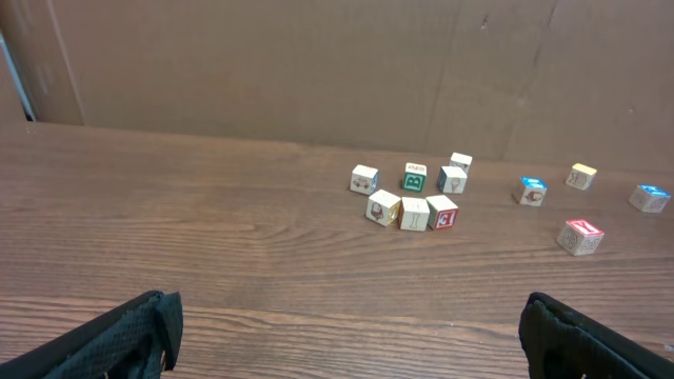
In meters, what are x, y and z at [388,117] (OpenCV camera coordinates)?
(0.086, -0.128, 0.597)

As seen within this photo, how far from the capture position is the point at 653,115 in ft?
1.909

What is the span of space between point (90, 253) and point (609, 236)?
608mm

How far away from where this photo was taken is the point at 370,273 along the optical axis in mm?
345

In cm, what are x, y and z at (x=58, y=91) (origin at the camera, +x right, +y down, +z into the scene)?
(-49.7, -17.7, 59.9)

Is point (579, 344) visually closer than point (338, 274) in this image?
Yes

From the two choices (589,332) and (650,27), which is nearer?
(589,332)

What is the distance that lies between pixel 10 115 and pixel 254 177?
1.594 feet

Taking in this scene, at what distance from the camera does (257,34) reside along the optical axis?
0.538m

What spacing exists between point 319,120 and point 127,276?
15.43 inches

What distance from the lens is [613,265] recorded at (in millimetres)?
389

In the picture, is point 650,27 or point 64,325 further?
point 650,27

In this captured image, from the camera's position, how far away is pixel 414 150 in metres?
0.626

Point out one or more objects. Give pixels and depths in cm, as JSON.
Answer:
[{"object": "cardboard wall", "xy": [315, 63], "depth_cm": 55.8}]

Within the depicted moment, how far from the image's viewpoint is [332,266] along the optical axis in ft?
1.140

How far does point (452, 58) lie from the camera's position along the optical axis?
1.784 ft

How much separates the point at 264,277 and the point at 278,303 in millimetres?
36

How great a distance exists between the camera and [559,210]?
19.28 inches
